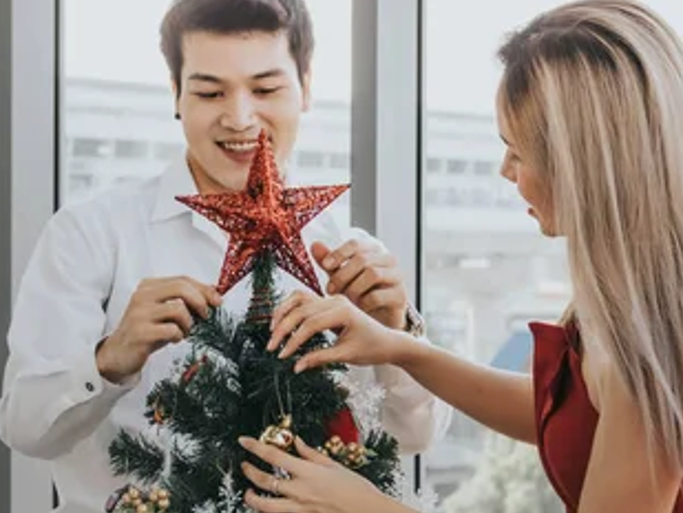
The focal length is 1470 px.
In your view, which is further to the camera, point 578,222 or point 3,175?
point 3,175

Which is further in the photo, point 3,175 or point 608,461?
point 3,175

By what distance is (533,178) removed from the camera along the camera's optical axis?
171 centimetres

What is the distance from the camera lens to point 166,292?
168 cm

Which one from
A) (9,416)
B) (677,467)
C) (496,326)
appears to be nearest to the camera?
(677,467)

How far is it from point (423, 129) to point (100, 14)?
0.64 meters

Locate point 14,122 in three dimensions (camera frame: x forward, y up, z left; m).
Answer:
(2.59, 0.24, 0.58)

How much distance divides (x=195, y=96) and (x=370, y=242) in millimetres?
314

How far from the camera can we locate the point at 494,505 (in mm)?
2543

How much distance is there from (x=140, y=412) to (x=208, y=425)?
449 mm

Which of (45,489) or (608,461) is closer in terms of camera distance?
(608,461)

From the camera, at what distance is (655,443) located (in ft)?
5.11

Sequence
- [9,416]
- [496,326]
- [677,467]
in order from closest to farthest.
[677,467] < [9,416] < [496,326]

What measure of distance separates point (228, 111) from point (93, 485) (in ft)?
1.78

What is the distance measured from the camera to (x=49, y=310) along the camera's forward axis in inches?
75.8

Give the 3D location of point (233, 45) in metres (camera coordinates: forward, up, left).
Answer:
(2.00, 0.29, 0.15)

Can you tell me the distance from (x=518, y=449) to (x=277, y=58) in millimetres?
882

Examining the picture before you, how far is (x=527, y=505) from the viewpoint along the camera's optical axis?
99.2 inches

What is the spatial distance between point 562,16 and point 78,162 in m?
1.24

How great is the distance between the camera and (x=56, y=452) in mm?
1921

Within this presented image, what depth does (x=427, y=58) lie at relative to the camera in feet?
8.55

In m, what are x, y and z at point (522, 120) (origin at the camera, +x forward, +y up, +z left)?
(1.70, 0.16, -0.21)

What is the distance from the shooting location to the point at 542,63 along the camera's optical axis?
167 centimetres
